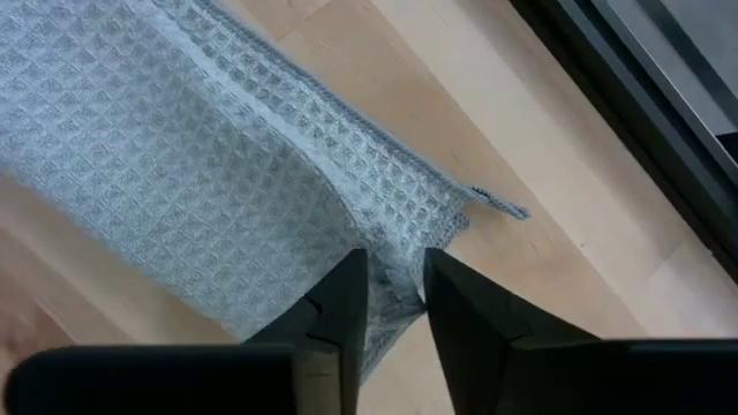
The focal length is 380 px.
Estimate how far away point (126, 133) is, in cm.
13.4
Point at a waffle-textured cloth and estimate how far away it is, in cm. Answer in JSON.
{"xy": [178, 137], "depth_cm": 13.6}
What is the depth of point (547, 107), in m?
0.172
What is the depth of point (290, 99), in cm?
14.6
